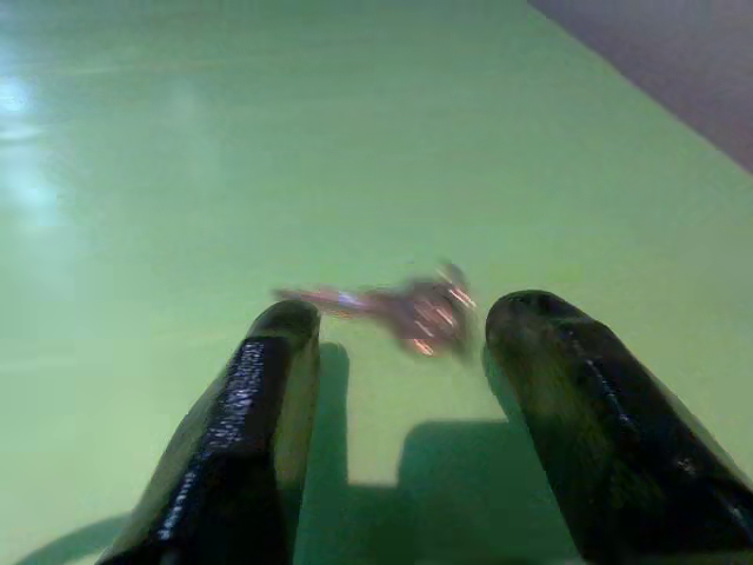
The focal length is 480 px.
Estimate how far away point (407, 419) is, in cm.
11.2
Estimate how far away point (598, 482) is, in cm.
6.6
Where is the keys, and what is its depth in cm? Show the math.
Position in the image: (394, 306)
Edges: (276, 298), (472, 311)
Apparent size = √((472 − 276)² + (311 − 298)²) = 196 px
Physical size ≈ 5.6 cm
Distance = focal length × physical size ÷ apparent size = 480 × 5.6 ÷ 196 = 13.7 cm
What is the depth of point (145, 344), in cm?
12.5
